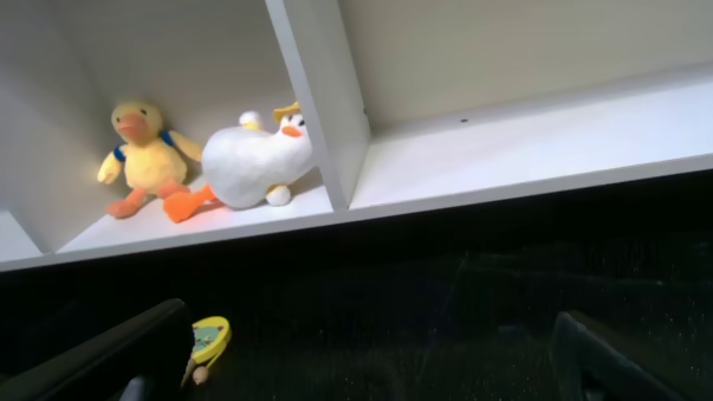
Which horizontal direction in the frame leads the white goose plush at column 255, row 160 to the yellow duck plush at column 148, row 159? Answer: left
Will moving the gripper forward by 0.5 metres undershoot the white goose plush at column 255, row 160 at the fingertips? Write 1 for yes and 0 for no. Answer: 0
